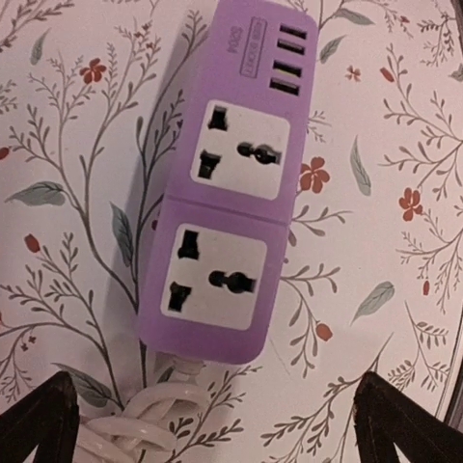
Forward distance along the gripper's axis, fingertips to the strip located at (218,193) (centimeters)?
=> 5.2 centimeters forward.
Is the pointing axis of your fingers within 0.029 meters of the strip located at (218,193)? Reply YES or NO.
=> NO.
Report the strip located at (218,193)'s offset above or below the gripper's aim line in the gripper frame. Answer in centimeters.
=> 4.8 centimeters up.
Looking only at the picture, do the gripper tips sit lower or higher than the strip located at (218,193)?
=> Lower.
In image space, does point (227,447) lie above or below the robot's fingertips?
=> Below.
